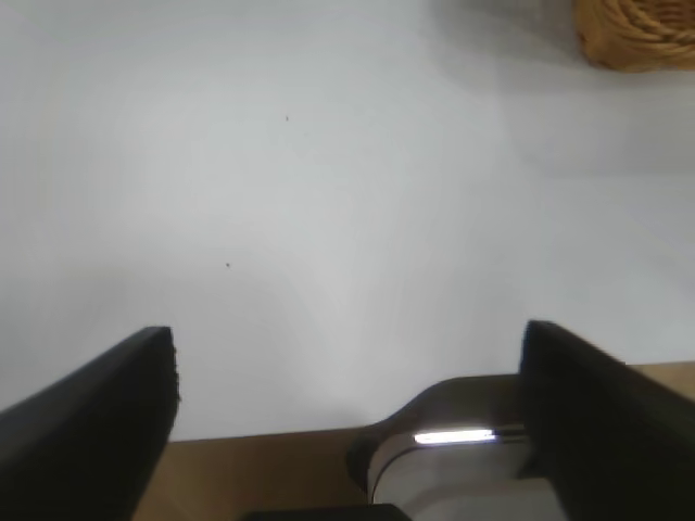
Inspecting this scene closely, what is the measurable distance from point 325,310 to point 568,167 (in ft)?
0.563

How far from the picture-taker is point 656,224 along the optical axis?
0.341 metres

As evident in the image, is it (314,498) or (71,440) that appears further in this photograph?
(314,498)

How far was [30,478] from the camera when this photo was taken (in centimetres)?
7.0

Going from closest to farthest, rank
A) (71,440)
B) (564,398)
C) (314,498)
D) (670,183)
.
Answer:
(71,440) < (564,398) < (314,498) < (670,183)

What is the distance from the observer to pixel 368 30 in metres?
0.349

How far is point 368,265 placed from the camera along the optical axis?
327 millimetres

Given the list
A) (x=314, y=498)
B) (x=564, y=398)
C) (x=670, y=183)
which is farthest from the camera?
(x=670, y=183)

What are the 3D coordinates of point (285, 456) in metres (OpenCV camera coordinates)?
(-0.038, 0.116, 0.310)

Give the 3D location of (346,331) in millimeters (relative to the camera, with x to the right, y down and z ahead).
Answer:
(-4, 49, 320)

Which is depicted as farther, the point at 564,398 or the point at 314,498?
the point at 314,498

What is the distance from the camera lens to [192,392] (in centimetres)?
31.0

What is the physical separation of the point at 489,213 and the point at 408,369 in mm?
104

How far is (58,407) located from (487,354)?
0.885 feet

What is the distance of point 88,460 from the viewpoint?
8.6cm

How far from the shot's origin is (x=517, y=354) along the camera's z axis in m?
0.323

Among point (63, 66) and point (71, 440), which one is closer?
point (71, 440)

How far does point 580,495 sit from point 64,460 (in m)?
0.083

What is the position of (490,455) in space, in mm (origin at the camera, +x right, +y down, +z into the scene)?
(75, 116, 313)

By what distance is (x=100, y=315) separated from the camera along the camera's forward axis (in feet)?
1.030

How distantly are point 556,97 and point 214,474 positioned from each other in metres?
0.299

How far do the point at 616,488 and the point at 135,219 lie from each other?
0.294 m

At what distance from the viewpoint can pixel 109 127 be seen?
331 millimetres
